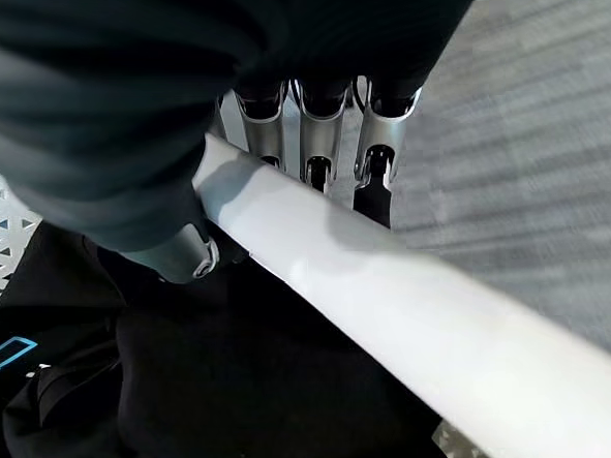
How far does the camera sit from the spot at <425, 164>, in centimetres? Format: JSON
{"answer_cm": 78.0}
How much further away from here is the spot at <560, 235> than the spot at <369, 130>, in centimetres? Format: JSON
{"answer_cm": 50.0}
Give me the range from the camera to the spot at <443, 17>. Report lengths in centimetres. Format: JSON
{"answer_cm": 6.5}
